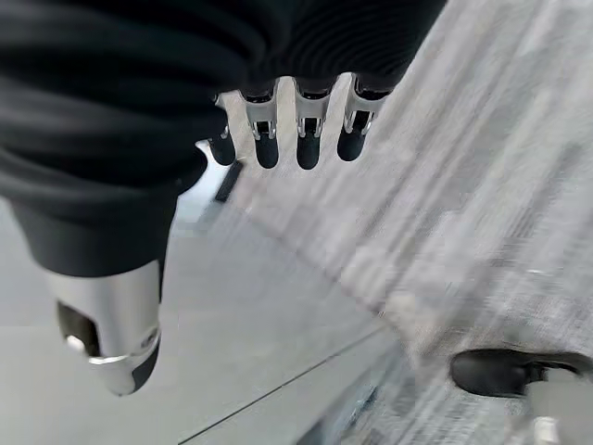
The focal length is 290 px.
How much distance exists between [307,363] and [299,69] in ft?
0.721

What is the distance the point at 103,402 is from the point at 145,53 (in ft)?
0.469

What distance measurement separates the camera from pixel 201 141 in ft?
0.211

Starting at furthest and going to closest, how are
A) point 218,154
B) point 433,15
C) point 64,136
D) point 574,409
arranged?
point 574,409, point 218,154, point 433,15, point 64,136

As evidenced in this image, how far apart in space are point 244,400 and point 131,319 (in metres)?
0.125

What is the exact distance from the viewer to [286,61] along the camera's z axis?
7.7 centimetres

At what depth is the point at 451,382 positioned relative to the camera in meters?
0.457

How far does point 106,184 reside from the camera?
53 millimetres

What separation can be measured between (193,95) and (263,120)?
4.42 inches

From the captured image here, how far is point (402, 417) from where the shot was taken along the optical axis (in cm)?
47.9

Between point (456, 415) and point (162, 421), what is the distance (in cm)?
48.7

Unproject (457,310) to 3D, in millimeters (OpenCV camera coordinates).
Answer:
(278, 119, 466)

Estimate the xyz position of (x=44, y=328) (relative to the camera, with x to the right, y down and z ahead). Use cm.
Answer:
(-11.9, 4.7, 14.7)

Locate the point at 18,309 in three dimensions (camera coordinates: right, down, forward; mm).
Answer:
(-135, 38, 150)

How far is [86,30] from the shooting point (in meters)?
0.040

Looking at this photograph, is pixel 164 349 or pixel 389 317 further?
pixel 389 317

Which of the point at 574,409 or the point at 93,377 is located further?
the point at 574,409

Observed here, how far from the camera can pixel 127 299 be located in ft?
0.225

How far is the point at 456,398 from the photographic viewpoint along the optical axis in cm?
45.1

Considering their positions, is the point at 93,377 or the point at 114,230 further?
the point at 93,377

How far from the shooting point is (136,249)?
0.063m

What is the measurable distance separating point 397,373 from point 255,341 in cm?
37.1

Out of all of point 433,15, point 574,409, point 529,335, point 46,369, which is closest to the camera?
point 433,15
